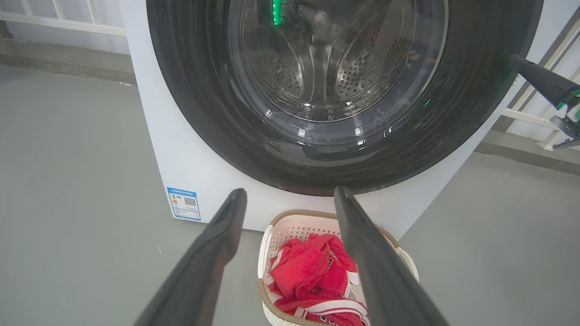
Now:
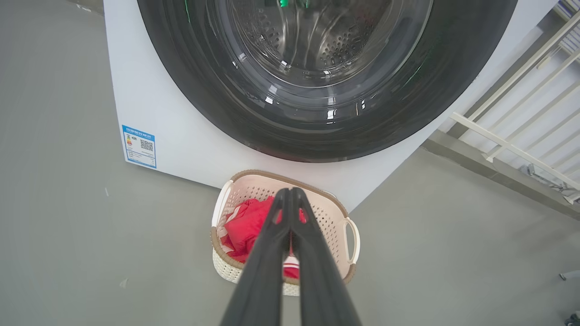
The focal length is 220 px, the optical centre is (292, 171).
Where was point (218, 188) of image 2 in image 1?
[259, 231]
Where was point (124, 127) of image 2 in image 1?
[169, 188]
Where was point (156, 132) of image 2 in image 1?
[196, 189]
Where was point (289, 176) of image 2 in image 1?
[327, 211]
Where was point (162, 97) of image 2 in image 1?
[197, 157]
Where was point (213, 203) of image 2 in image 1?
[256, 247]
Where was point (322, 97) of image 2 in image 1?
[348, 129]
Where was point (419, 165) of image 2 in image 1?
[467, 169]
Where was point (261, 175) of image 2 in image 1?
[299, 215]
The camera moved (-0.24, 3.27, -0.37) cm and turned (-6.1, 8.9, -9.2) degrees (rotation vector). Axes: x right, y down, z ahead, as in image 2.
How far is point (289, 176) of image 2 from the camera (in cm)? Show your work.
Same point in image 1: (327, 211)
Lens distortion: small
Corrected for the turn = (327, 211) rotated by (6.1, -8.9, 9.2) degrees = (288, 189)
Shift in y = 189 - 176 = 13 px
Pixels from centre = 189 - 171 = 18 px
Depth = (focal length * move down - pixels from centre * move ahead) / shift = (220 * 3.27 - 18 * (-0.37)) / 13 = (719.4 - (-6.66)) / 13 = 726.06 / 13 = 55.9 cm
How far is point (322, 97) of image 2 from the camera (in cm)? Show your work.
Same point in image 1: (348, 129)
Lens distortion: small
Corrected for the turn = (348, 129) rotated by (6.1, -8.9, 9.2) degrees = (322, 113)
Shift in y = 113 - 97 = 16 px
Pixels from centre = 113 - 171 = -58 px
Depth = (focal length * move down - pixels from centre * move ahead) / shift = (220 * 3.27 - (-58) * (-0.37)) / 16 = (719.4 - 21.46) / 16 = 697.94 / 16 = 43.6 cm
